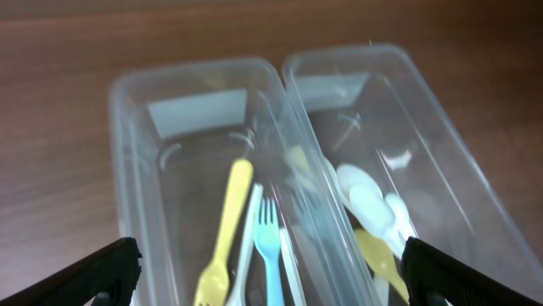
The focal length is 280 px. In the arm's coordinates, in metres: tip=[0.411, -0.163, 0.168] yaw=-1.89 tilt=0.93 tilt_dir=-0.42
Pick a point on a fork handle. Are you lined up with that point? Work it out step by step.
Fork handle: pixel (274, 289)
Where the gripper would land if lowered vertically: (242, 277)
Error right in the picture ≈ 0.028 m
Error up in the picture ≈ -0.010 m
Picture right, in the arm's axes = (cos(yaw), sin(yaw)) = (cos(-1.89), sin(-1.89)) = (-0.314, -0.949)
Picture up, in the arm's axes = (-sin(yaw), cos(yaw)) = (0.949, -0.314)
Move = error right * picture right + error up * picture up = 0.028 * (-0.314, -0.949) + (-0.010) * (0.949, -0.314) = (-0.018, -0.023) m
Target = tip + move = (0.411, -0.163) + (-0.018, -0.023) = (0.393, -0.186) m
Distance to move = sqrt((-0.018)^2 + (-0.023)^2) = 0.029 m
Lined up (within 0.02 m)? 0.029 >= 0.02, so no
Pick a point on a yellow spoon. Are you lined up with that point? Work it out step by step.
Yellow spoon: pixel (376, 251)
Where the gripper would land if lowered vertically: (242, 277)
Error right in the picture ≈ 0.126 m
Error up in the picture ≈ 0.025 m
Picture right, in the arm's axes = (cos(yaw), sin(yaw)) = (cos(-1.89), sin(-1.89)) = (-0.314, -0.949)
Picture up, in the arm's axes = (-sin(yaw), cos(yaw)) = (0.949, -0.314)
Move = error right * picture right + error up * picture up = 0.126 * (-0.314, -0.949) + 0.025 * (0.949, -0.314) = (-0.016, -0.127) m
Target = tip + move = (0.411, -0.163) + (-0.016, -0.127) = (0.395, -0.290) m
Distance to move = sqrt((-0.016)^2 + (-0.127)^2) = 0.128 m
Lined up (within 0.02 m)? 0.128 >= 0.02, so no
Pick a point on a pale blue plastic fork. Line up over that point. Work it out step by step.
Pale blue plastic fork: pixel (266, 222)
Where the gripper would land if lowered vertically: (242, 277)
Error right in the picture ≈ 0.021 m
Error up in the picture ≈ 0.051 m
Picture right, in the arm's axes = (cos(yaw), sin(yaw)) = (cos(-1.89), sin(-1.89)) = (-0.314, -0.949)
Picture up, in the arm's axes = (-sin(yaw), cos(yaw)) = (0.949, -0.314)
Move = error right * picture right + error up * picture up = 0.021 * (-0.314, -0.949) + 0.051 * (0.949, -0.314) = (0.042, -0.036) m
Target = tip + move = (0.411, -0.163) + (0.042, -0.036) = (0.453, -0.199) m
Distance to move = sqrt(0.042^2 + (-0.036)^2) = 0.055 m
Lined up before moving (within 0.02 m)? 0.055 >= 0.02, so no
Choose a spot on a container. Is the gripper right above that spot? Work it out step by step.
Container: pixel (374, 120)
Where the gripper would land if lowered vertically: (242, 277)
Error right in the picture ≈ 0.150 m
Error up in the picture ≈ 0.178 m
Picture right, in the arm's axes = (cos(yaw), sin(yaw)) = (cos(-1.89), sin(-1.89)) = (-0.314, -0.949)
Picture up, in the arm's axes = (-sin(yaw), cos(yaw)) = (0.949, -0.314)
Move = error right * picture right + error up * picture up = 0.150 * (-0.314, -0.949) + 0.178 * (0.949, -0.314) = (0.122, -0.198) m
Target = tip + move = (0.411, -0.163) + (0.122, -0.198) = (0.533, -0.361) m
Distance to move = sqrt(0.122^2 + (-0.198)^2) = 0.233 m
Lined up (within 0.02 m)? 0.233 >= 0.02, so no
